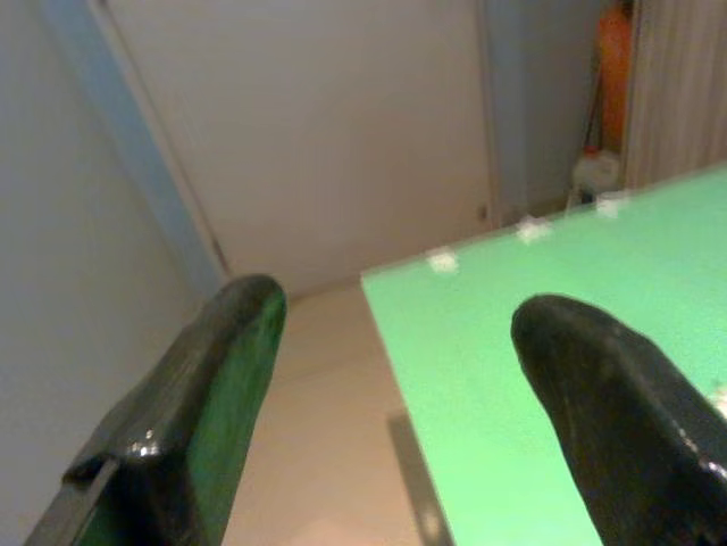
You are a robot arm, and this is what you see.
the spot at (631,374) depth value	6.6 cm.
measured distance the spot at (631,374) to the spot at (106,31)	125.3 cm.
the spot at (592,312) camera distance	8.2 cm.
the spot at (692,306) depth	44.8 cm.
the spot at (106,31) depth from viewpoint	100.4 cm.
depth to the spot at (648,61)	93.3 cm.
